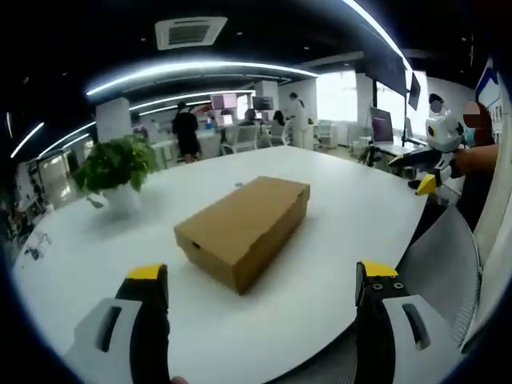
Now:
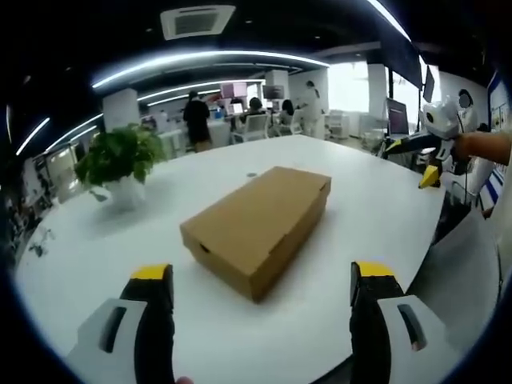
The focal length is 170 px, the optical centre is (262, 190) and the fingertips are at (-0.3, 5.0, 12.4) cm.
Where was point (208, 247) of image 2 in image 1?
[199, 244]
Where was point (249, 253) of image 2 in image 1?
[233, 248]
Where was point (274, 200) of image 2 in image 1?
[257, 205]
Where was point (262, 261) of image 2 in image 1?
[243, 254]
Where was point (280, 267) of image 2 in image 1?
[262, 263]
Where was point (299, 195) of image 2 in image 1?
[279, 201]
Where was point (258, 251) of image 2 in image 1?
[241, 246]
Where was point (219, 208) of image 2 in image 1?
[209, 212]
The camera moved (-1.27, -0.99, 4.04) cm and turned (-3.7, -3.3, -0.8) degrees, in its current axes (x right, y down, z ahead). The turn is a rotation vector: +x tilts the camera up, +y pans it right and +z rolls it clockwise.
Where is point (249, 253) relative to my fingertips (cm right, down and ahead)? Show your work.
Match in image 1: (233, 248)
Lens distortion: small
Corrected for the turn = (233, 248) rotated by (3.7, 3.3, 0.8) degrees = (243, 235)
Parallax in y = 235 - 253 = -18 px
Pixels from centre = 235 - 190 = 45 px
Depth = (focal length · move down - pixels from centre · move ahead) / parallax = (170 · (-0.99) - 45 · 4.04) / (-18) = (-168.3 - 181.8) / (-18) = -350.1 / (-18) = 19.5 cm
Right of the camera ≈ -1.5 cm
Down from the camera ≈ 7.6 cm
Offset = (right, down, depth) - fingertips = (-1.5, 7.6, 19.5) - (-0.3, 5.0, 12.4) = (-1.2, 2.6, 7.1) cm
Between the fingers? no
